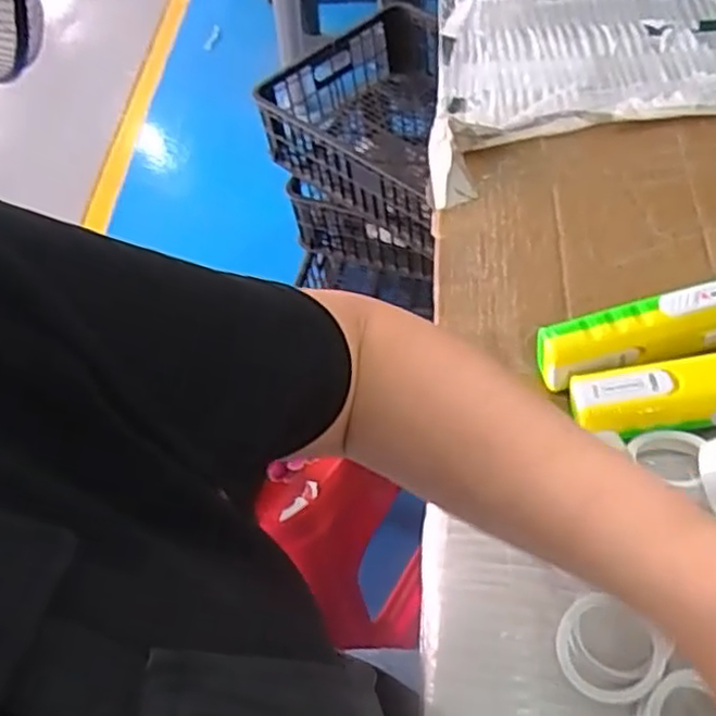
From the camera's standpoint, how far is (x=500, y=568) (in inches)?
15.72

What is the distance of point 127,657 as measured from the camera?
0.666 ft

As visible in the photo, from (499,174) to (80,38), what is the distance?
160.9 cm

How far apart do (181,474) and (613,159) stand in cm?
49.6

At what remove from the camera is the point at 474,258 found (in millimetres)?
562

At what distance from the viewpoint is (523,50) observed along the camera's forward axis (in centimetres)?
70.1

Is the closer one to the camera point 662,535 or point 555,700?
point 662,535

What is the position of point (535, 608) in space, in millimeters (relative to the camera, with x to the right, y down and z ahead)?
(96, 136, 381)

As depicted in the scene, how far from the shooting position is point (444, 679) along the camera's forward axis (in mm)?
372

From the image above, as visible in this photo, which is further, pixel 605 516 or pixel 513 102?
pixel 513 102

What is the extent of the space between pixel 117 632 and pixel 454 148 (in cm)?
49.8

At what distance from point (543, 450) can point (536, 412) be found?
0.063 feet

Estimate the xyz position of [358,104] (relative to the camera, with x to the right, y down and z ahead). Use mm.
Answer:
(5, -458, 1410)

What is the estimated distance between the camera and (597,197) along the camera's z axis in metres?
0.587

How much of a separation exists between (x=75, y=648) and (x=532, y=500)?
168mm

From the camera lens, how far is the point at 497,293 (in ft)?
1.770

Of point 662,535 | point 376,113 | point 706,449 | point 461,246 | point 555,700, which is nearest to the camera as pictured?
point 662,535

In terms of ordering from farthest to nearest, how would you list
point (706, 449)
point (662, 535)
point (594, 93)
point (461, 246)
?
point (594, 93), point (461, 246), point (706, 449), point (662, 535)

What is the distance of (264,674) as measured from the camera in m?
0.233

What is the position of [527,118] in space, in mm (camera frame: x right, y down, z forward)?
(146, -201, 641)

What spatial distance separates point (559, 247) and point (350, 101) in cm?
93.5

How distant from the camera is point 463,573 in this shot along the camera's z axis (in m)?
0.403

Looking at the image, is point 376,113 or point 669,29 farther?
point 376,113
